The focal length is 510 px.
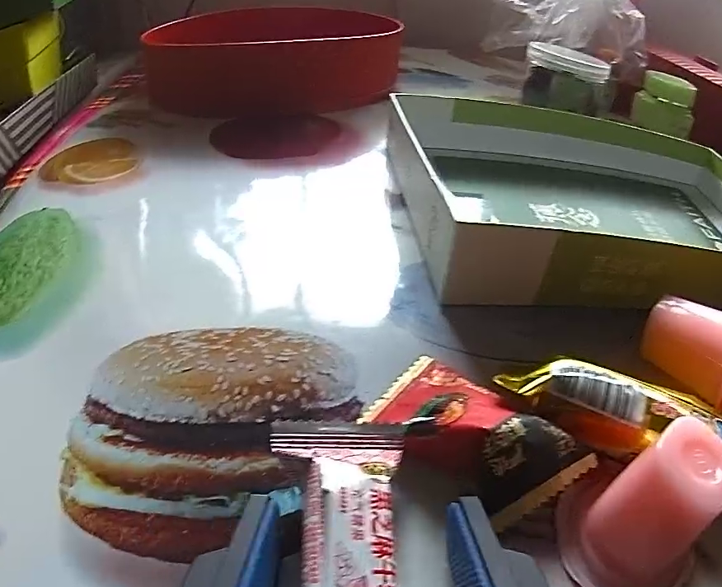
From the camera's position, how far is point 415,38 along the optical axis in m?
0.611

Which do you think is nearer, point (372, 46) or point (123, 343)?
point (123, 343)

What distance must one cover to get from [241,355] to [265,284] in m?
0.038

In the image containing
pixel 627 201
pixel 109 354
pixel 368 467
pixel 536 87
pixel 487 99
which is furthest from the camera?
pixel 487 99

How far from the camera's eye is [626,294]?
19.3cm

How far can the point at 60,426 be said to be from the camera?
0.138 metres

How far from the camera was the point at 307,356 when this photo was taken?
0.168 meters

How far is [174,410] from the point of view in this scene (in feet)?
0.483

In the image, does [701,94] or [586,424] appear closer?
[586,424]

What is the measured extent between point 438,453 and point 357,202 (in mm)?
149

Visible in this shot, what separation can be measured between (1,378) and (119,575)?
3.64 inches

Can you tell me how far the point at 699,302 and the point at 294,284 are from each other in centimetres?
18.3

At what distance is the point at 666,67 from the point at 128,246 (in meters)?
0.543

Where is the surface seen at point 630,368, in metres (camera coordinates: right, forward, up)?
(0.103, 0.174, -0.025)

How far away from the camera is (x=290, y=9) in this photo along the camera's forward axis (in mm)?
464

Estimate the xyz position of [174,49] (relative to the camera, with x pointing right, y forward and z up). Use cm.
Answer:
(-12.7, 31.0, 17.6)

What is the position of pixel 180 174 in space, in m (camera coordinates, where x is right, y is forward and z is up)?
(-0.099, 0.266, 0.069)

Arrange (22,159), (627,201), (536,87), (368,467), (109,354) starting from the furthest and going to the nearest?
(536,87) → (22,159) → (627,201) → (109,354) → (368,467)

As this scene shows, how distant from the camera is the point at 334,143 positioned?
30.4 centimetres

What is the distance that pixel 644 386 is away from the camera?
0.136 metres

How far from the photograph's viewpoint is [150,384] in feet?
0.506

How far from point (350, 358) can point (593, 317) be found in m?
0.103

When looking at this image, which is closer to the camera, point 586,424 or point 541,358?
point 586,424
